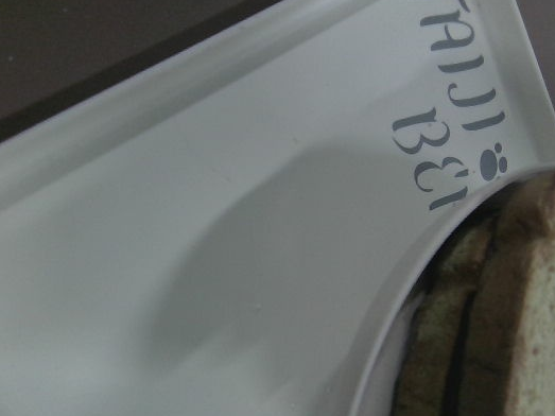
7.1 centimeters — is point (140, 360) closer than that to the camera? no
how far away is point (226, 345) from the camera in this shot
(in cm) I'd say 17.5 centimeters.
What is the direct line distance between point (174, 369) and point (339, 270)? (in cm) Looks like 7.4 centimeters.
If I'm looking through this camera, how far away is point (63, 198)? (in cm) Approximately 15.1 centimeters.
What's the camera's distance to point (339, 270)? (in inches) It's roughly 7.8 inches from the lens.
